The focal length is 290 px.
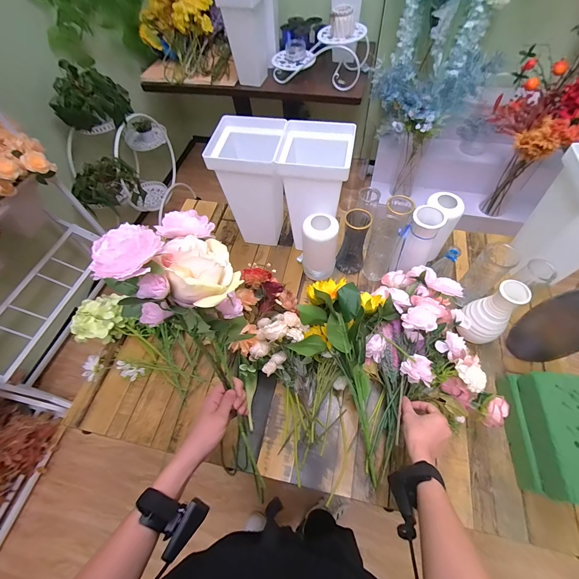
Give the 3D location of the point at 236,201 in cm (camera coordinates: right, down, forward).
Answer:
(-14.7, -24.3, 81.7)

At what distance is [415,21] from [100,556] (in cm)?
204.8

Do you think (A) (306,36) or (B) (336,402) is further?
(A) (306,36)

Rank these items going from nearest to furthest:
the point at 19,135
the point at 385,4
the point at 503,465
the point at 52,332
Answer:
the point at 503,465, the point at 19,135, the point at 52,332, the point at 385,4

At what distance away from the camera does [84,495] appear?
1.300 m

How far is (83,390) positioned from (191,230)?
65.5 cm

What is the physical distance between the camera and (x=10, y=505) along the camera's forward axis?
1207mm

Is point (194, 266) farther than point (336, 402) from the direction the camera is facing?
No

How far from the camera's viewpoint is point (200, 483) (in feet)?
3.990

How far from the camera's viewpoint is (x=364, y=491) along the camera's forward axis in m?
0.609

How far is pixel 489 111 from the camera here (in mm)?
1314

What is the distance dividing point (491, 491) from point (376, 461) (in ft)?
0.774

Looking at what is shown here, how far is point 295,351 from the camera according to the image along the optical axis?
0.647 meters

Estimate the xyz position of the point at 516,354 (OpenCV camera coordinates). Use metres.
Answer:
(0.560, 0.161, 0.709)

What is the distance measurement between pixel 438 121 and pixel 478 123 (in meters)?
0.182

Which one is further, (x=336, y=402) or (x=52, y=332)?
(x=52, y=332)

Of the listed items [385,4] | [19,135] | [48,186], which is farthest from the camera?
[385,4]

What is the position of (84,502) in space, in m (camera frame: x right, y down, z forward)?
(-0.907, 0.943, 1.297)

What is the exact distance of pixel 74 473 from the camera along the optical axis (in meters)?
1.306

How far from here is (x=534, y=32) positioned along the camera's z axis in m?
1.384

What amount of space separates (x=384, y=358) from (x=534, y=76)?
56.43 inches

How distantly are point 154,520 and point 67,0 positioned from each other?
185.3 cm

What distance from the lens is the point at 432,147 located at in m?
1.742
